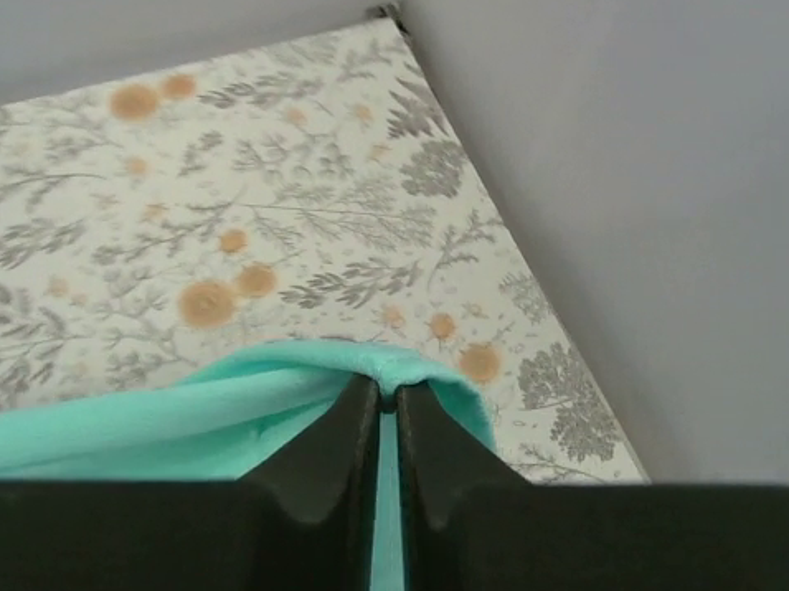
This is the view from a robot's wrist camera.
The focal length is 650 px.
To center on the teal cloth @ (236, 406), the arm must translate left.
